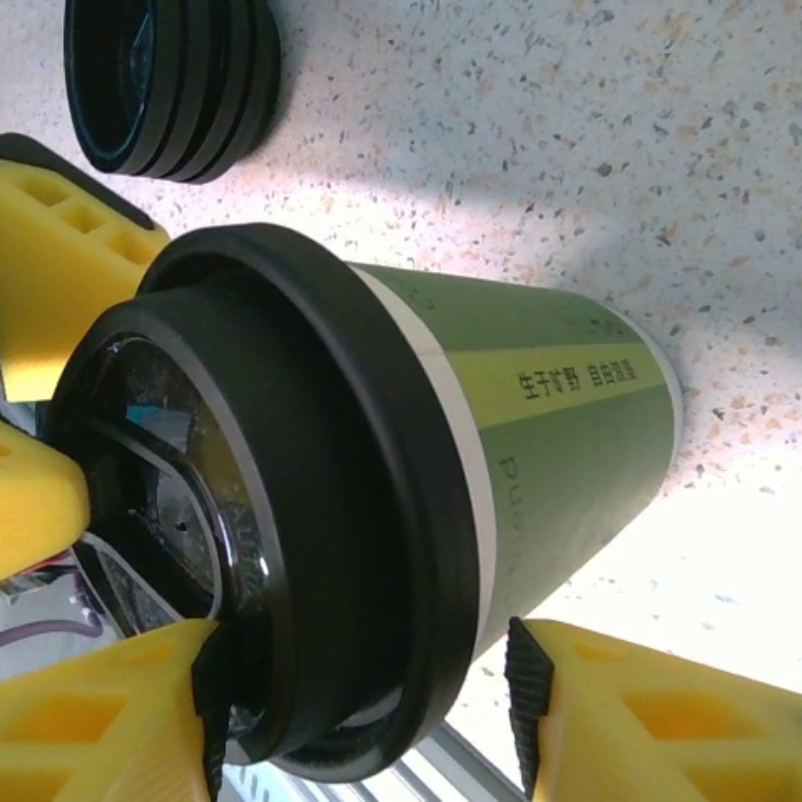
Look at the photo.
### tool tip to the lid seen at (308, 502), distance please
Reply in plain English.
From the end effector fingertips to the lid seen at (308, 502) it is 2.9 centimeters.

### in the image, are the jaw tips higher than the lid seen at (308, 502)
No.

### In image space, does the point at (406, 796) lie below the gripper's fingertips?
Yes.

